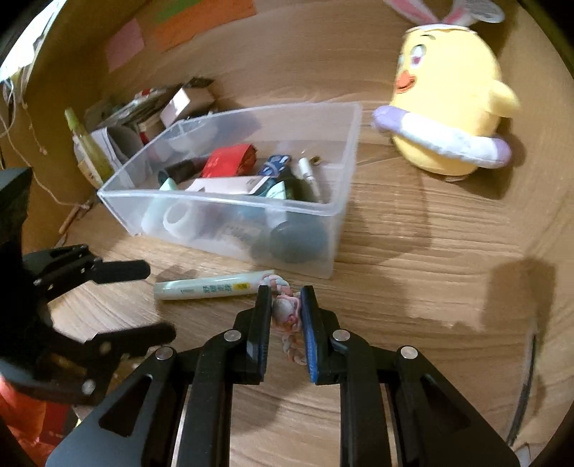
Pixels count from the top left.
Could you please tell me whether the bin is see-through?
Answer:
Yes, it is see-through.
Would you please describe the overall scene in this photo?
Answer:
A clear plastic bin filled with assorted small items sits on a wooden surface, with a yellow chick toy behind it to the right and more clutter to the left. In front of the bin lies a pale green cylindrical object, and black gripper parts reach in from the lower part of the view. The gripper's fingertips are close together around a small strip of reddish and white material.
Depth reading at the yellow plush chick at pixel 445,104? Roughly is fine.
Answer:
about 12 centimetres
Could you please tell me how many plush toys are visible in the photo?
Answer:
There is one plush toy visible.
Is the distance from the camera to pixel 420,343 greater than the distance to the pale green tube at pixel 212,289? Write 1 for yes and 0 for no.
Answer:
0
